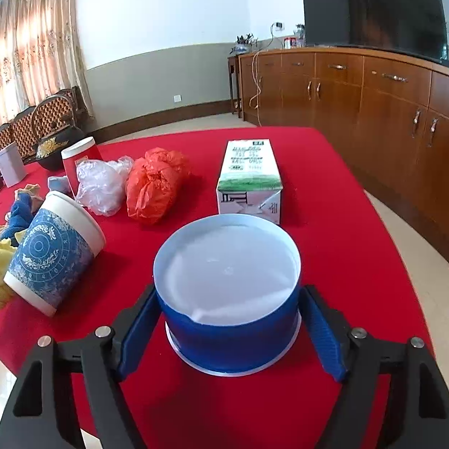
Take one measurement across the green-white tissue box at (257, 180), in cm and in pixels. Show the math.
Actual size ≈ 5.2 cm
Endpoints: (219, 177), (281, 182)
Size in the image = √((281 − 219)² + (182 − 177)²) = 62 px
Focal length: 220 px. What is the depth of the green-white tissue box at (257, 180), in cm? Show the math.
Distance = focal length × actual size / size in the image = 220 × 5.2 / 62 = 18.5 cm
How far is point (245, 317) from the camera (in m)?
0.08
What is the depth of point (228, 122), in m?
2.16
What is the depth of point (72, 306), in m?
0.14
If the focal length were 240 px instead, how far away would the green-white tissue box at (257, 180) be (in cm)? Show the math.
Distance = focal length × actual size / size in the image = 240 × 5.2 / 62 = 20.1 cm
